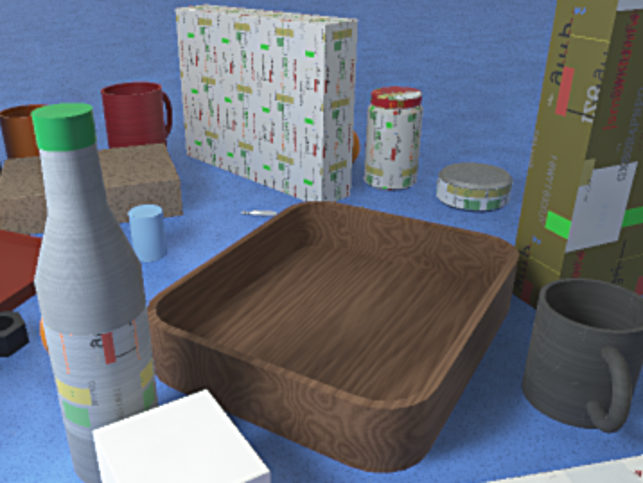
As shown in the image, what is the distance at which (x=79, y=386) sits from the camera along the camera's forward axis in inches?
13.74

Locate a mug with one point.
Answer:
[588,354]

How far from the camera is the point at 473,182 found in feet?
2.54

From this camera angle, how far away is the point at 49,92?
1.35 m

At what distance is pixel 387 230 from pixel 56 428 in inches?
14.19

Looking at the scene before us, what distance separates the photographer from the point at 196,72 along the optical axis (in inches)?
34.79

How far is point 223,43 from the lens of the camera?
824 mm

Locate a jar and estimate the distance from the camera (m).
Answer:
[394,139], 0.804 m

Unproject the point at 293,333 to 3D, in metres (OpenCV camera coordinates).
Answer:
(-0.024, 0.077, 0.540)

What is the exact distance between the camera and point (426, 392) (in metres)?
0.40

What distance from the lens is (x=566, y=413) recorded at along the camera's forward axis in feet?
1.49

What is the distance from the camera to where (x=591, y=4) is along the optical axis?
1.582 ft

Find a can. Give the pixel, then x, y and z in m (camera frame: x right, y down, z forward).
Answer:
(475, 187), at (0.174, -0.062, 0.767)

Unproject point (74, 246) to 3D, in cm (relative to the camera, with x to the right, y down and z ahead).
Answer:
(-12.8, 0.3, 32.1)
